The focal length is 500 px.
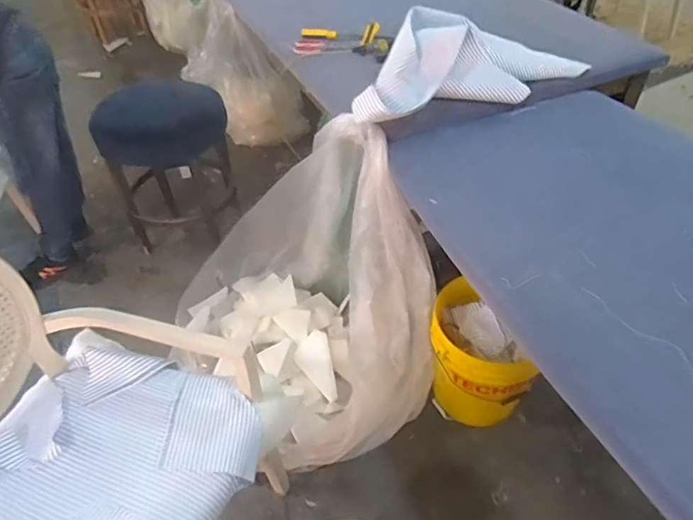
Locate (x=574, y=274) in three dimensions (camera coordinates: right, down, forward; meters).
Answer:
(0.435, 0.028, 0.952)

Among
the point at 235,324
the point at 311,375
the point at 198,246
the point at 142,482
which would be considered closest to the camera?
the point at 142,482

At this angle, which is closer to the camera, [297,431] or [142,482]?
[142,482]

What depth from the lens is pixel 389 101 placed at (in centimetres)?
116.2

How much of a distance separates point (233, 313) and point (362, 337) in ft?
1.832

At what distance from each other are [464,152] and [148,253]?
1.427m

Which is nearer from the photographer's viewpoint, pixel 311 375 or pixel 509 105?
pixel 509 105

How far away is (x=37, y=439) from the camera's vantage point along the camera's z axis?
0.999 meters

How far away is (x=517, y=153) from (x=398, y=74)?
1.096 ft

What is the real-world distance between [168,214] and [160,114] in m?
0.459

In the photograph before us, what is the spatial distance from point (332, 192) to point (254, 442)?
2.568ft

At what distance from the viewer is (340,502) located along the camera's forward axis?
1.372m

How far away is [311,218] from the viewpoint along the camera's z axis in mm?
1677

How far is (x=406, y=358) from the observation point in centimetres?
142.1

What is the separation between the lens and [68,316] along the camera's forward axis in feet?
3.537

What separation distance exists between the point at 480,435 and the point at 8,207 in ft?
6.336

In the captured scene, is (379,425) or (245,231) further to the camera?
(245,231)

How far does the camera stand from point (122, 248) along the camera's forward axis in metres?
2.140

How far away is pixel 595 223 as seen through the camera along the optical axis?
0.999 metres

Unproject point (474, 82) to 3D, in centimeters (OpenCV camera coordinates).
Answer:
(33.2, -46.2, 130.1)

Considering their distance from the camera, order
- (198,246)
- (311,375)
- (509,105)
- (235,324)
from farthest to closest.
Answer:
(198,246), (235,324), (311,375), (509,105)

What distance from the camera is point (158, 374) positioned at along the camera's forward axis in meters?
1.128

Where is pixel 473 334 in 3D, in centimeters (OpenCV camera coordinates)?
(35.8, 21.0, 141.9)
